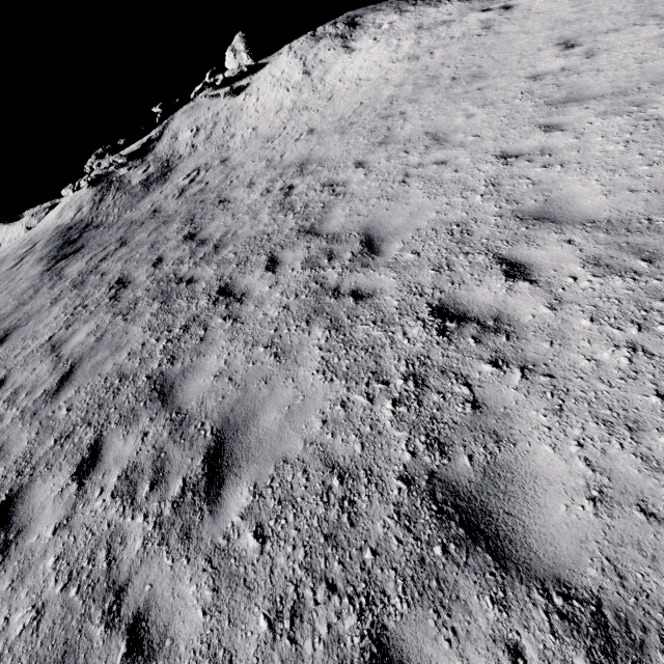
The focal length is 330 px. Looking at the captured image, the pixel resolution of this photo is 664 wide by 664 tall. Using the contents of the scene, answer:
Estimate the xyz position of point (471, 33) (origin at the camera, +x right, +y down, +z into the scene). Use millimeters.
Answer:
(5572, -11911, 13258)

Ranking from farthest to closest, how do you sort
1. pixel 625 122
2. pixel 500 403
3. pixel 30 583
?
pixel 625 122
pixel 30 583
pixel 500 403

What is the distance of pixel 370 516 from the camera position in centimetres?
270

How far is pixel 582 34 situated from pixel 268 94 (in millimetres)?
15685

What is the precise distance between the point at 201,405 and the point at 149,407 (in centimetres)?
89

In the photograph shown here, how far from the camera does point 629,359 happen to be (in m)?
2.89

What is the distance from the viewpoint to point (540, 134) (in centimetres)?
623

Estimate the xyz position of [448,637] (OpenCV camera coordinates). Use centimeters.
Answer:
(73, 191, 207)

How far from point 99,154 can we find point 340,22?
1795cm

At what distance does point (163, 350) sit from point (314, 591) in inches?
171

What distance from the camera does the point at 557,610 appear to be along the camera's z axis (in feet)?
6.59

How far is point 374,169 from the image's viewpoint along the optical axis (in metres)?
8.00

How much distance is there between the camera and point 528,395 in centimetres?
297

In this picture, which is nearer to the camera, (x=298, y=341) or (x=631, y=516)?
(x=631, y=516)

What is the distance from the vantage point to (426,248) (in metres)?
5.04

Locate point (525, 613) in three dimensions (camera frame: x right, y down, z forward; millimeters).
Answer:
(1192, 1735, 2045)

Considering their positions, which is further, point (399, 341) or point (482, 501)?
point (399, 341)

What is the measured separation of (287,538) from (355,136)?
1091cm

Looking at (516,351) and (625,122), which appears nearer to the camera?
(516,351)

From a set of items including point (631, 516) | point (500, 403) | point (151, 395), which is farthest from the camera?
point (151, 395)

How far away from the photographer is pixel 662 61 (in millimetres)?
6355

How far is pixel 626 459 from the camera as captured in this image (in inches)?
94.8

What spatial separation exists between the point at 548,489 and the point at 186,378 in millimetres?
4366
